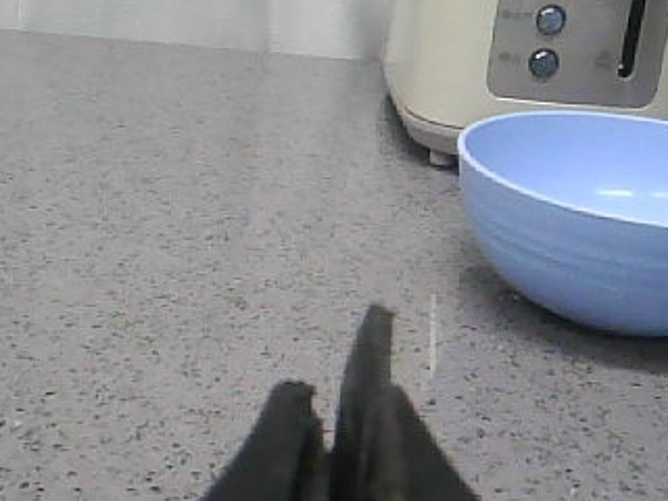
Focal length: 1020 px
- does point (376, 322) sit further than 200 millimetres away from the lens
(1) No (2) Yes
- (1)
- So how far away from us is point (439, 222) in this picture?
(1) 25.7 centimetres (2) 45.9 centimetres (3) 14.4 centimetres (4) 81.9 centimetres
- (2)
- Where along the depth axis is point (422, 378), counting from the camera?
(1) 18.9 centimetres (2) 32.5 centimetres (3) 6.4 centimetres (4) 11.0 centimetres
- (2)
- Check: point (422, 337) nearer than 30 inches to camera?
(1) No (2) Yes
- (2)
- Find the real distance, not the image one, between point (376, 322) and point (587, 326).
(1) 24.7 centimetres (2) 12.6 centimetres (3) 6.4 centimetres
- (1)
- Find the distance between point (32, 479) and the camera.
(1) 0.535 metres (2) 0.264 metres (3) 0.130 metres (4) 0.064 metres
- (2)
